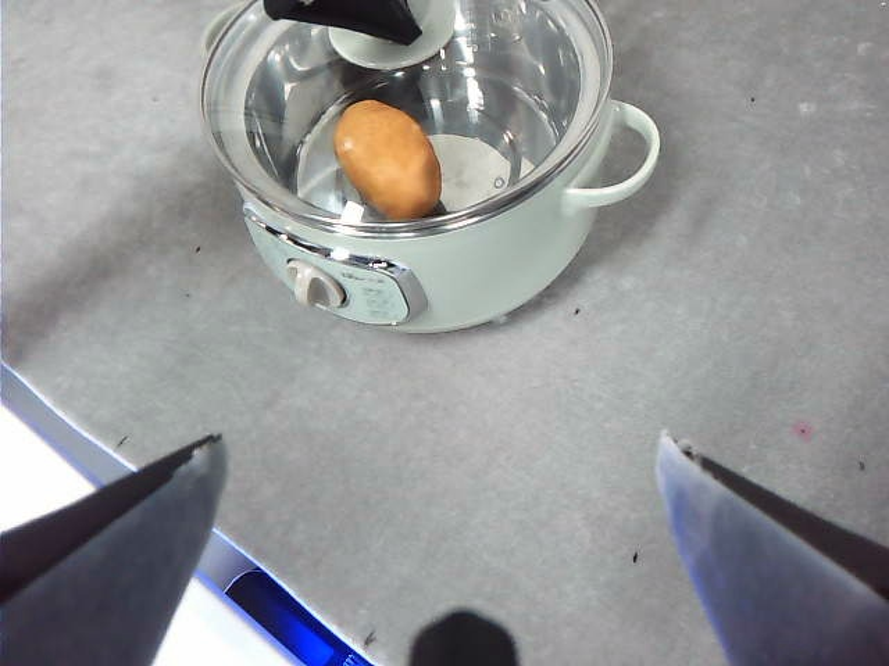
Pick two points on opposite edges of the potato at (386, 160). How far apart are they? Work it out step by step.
Actual span ≈ 5.3 cm
Endpoints: (353, 183), (424, 136)
Span in the image = sqrt((424 - 353)^2 + (183 - 136)^2) = 85 px
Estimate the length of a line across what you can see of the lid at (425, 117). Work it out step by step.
Actual span ≈ 22.7 cm
Endpoints: (204, 117), (597, 117)
Span in the image = 597 - 204 = 393 px
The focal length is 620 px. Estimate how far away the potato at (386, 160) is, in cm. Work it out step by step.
Distance = focal length * actual span / span in the image = 620 * 5.3 / 85 = 38.7 cm
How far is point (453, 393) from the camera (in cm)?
42.8
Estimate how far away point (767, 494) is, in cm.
10.8
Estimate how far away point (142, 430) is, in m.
0.439
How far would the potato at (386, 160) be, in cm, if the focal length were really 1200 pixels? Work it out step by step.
Distance = focal length * actual span / span in the image = 1200 * 5.3 / 85 = 74.8 cm
